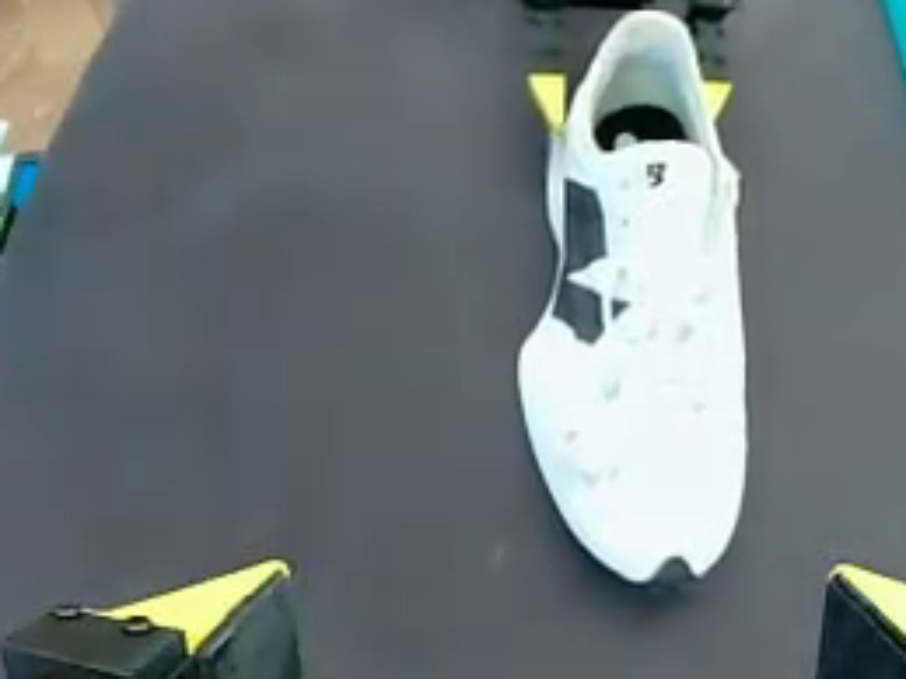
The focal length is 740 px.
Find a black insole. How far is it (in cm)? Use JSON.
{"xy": [631, 124], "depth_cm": 42.1}
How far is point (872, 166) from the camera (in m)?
0.494
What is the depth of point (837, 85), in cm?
52.3
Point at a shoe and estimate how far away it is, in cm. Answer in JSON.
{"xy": [631, 362], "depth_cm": 33.2}
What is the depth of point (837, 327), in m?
0.435
